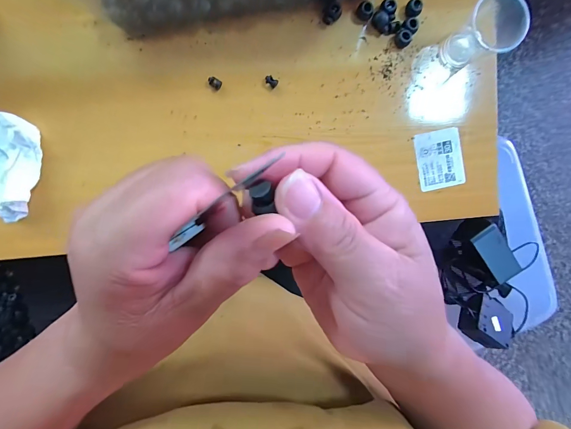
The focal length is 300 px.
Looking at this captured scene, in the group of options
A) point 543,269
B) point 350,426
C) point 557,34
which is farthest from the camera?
point 557,34

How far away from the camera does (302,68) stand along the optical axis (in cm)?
29.8

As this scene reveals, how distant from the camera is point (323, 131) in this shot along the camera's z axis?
30.2 cm

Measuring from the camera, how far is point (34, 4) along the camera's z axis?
0.272 metres

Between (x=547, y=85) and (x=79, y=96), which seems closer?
(x=79, y=96)

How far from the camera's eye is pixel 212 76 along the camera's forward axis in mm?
291

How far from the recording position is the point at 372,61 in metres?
0.302

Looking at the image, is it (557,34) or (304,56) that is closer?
(304,56)

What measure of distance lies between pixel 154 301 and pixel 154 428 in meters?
0.109

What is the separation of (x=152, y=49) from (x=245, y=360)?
29.9 centimetres

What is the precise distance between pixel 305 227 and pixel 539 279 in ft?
2.319

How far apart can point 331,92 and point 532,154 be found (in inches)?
34.29

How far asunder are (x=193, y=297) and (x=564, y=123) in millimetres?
1153

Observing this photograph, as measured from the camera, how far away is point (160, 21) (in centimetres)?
26.6

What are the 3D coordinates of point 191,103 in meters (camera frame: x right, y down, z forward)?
(-0.091, -0.107, 0.292)

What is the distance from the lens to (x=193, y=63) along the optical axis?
28.9cm

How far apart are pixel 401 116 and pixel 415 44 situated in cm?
7.3

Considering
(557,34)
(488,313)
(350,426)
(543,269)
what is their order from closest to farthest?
(350,426), (488,313), (543,269), (557,34)

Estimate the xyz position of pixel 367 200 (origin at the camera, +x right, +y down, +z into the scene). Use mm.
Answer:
(34, -6, 125)

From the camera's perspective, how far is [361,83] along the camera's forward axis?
0.302 meters

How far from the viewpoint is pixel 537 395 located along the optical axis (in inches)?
35.85

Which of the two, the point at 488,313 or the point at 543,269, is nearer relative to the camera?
the point at 488,313

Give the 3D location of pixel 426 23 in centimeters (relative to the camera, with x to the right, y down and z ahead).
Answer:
(14.2, -19.3, 30.3)
